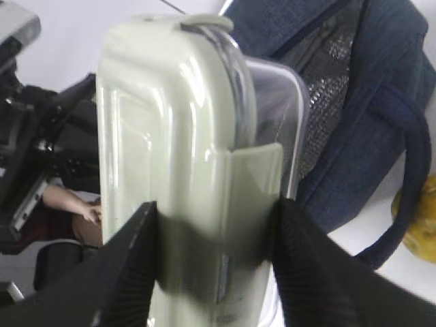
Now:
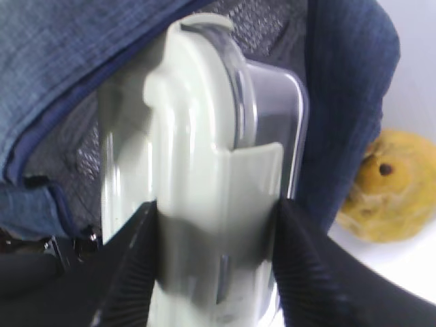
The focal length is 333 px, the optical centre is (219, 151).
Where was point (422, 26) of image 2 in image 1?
out of view
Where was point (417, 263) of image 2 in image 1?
out of view
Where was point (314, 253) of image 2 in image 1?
on the gripper
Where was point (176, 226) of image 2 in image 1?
moved
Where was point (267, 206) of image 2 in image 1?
moved
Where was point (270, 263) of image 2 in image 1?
moved
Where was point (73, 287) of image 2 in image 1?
on the gripper
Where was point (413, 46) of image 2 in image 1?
out of view
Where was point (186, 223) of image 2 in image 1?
moved
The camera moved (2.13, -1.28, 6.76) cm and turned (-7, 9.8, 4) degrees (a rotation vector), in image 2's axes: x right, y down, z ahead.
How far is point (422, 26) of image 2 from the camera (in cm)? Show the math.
Same point in image 1: out of view, so can't triangulate
Depth by eye ≈ 25.3 cm
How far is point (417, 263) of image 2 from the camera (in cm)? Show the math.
Same point in image 1: out of view, so can't triangulate
Depth by eye ≈ 23.3 cm
